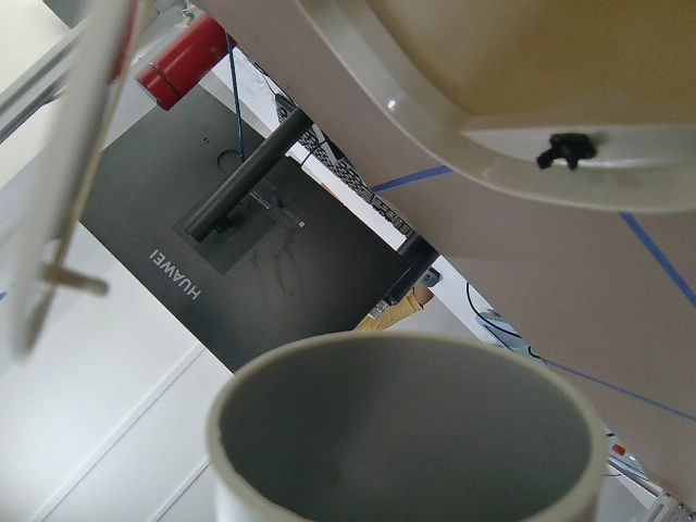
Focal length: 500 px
the spot at 487,461 distance to camera: 0.141 meters
depth at the spot at 317,430: 0.148 meters
distance camera to the spot at 639,355: 0.540 meters
which farther the spot at 618,413 vs the spot at 526,156: the spot at 618,413
3D distance between the spot at 317,430 and the spot at 487,461: 0.049 meters
the spot at 170,143 camera range: 0.868 meters
the spot at 618,413 ↔ the spot at 413,190 distance: 0.474 meters
3D dist the spot at 170,143 to the spot at 639,355: 0.766 meters
